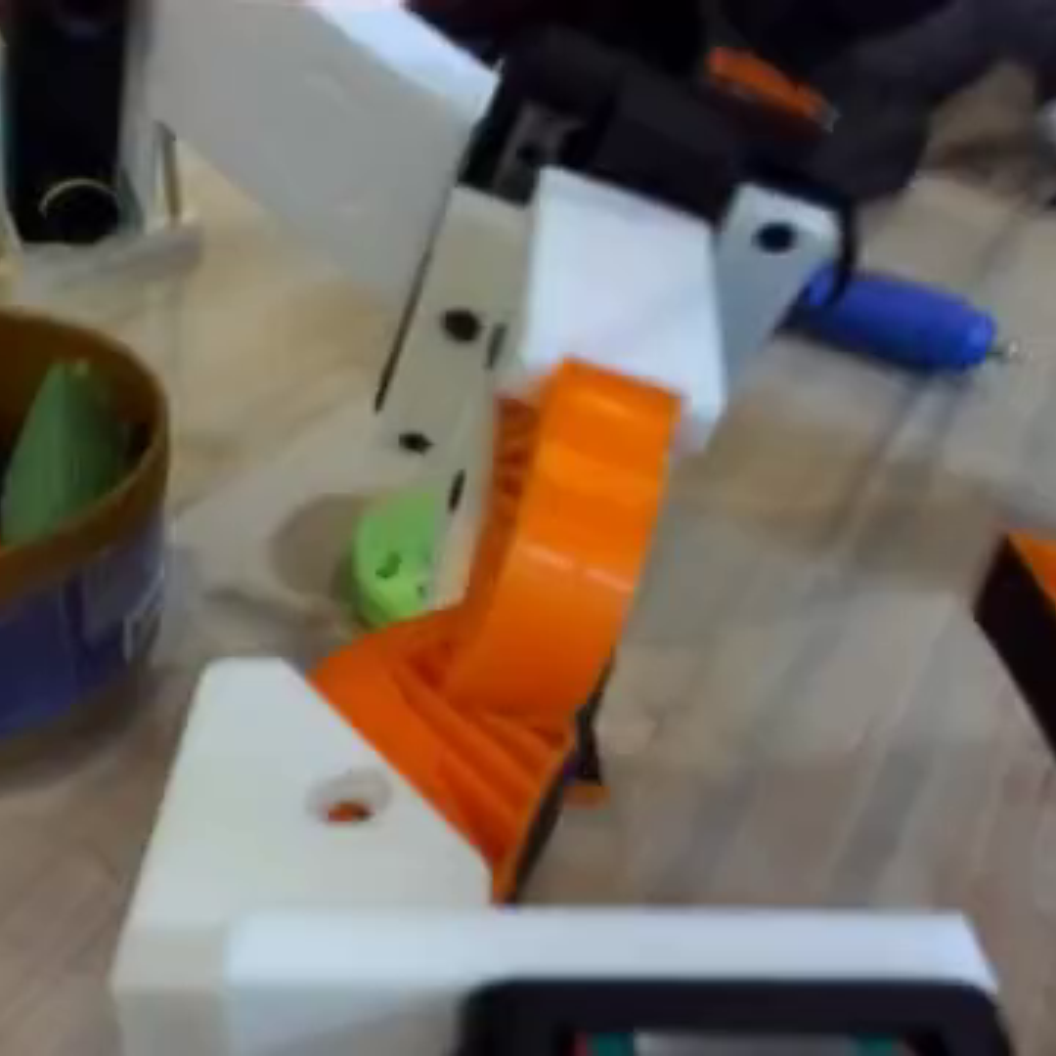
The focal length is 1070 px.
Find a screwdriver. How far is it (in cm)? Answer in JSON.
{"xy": [899, 321], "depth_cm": 60.5}
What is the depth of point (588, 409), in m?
0.151
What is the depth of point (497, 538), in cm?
15.3
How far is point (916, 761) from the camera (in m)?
0.387
